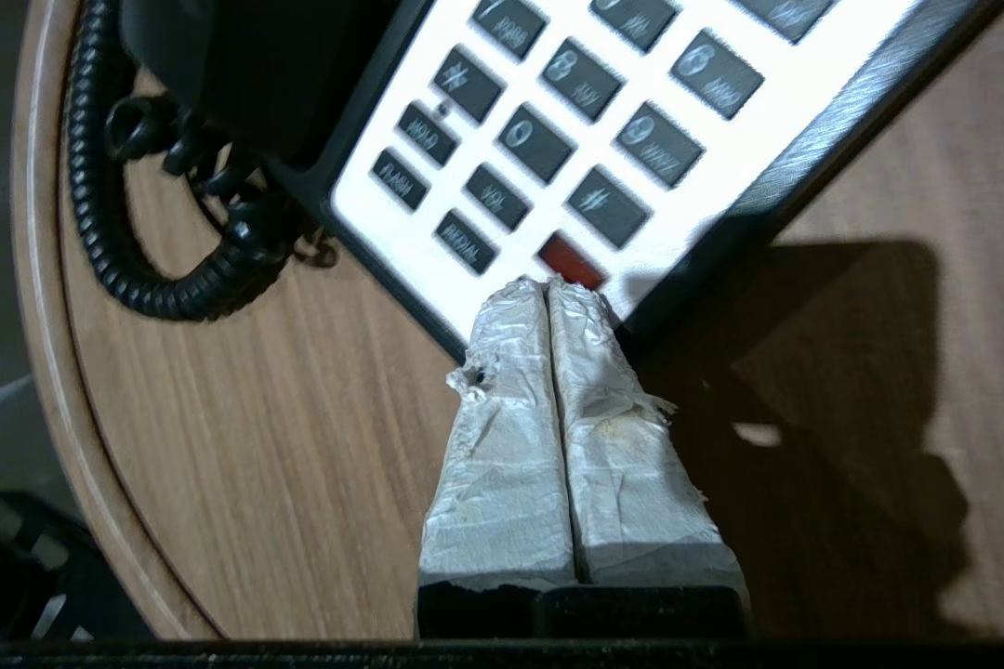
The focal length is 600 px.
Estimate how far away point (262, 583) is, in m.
0.216
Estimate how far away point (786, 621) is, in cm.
15.0
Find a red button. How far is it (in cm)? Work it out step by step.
Location: (561, 256)
Edges: (546, 242), (596, 288)
Span in the image = sqrt((596 - 546)**2 + (288 - 242)**2) = 68 px
Actual span ~ 1.5 cm
Distance from the camera = focal length * actual span / span in the image = 600 * 1.5 / 68 = 13.2 cm
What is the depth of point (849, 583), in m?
0.143
